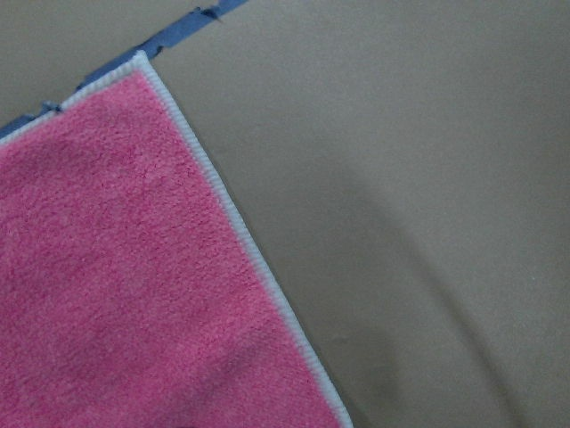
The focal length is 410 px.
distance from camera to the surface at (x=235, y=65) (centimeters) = 20
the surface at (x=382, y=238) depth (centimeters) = 19
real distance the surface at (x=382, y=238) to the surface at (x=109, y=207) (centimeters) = 13
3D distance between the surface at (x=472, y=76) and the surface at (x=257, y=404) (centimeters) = 18
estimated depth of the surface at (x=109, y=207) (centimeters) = 20
